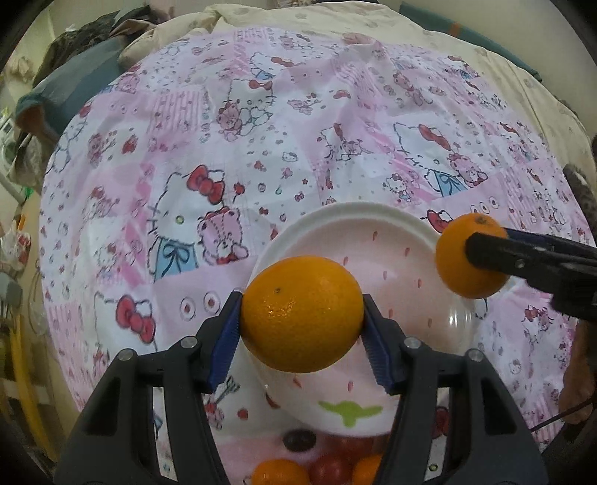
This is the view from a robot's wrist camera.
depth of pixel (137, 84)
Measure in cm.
25.5 cm
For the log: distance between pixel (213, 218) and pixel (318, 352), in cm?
16.6 cm
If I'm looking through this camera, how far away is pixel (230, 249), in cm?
19.7 cm
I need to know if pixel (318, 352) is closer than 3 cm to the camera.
Nope
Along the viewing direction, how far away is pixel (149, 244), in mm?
192 mm
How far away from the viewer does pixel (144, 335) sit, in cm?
15.2 cm
